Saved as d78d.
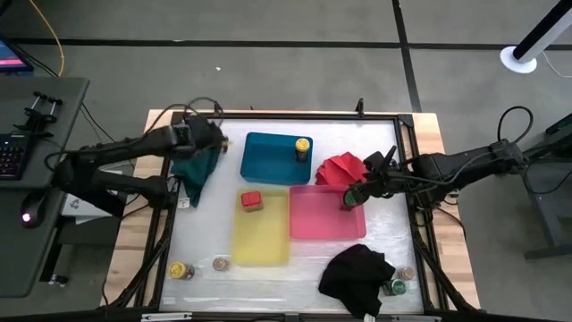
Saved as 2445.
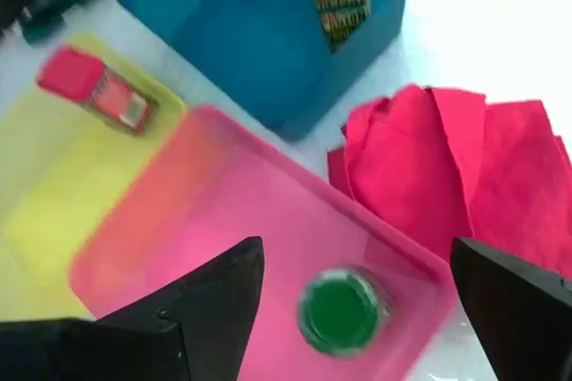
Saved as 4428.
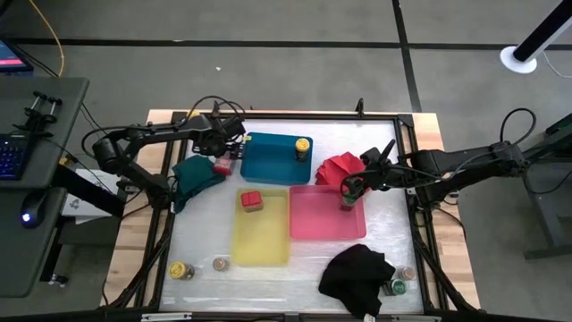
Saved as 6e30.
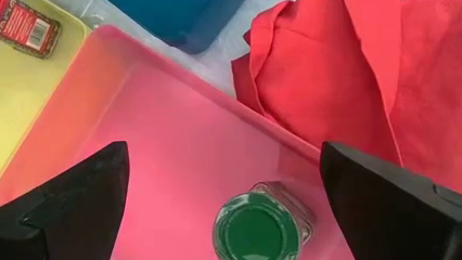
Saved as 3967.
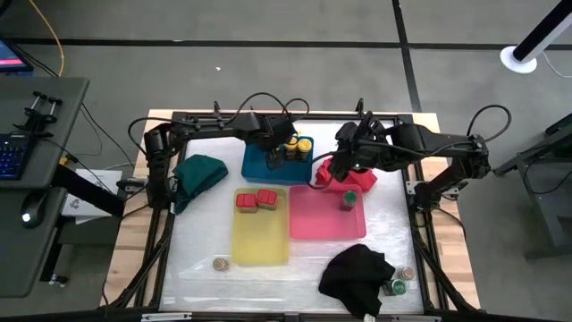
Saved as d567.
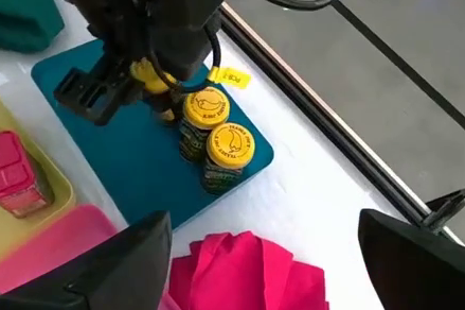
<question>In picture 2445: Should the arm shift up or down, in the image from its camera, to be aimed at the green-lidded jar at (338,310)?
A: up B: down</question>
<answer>B: down</answer>
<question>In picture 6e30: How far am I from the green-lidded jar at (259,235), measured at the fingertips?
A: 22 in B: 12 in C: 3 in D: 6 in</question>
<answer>C: 3 in</answer>
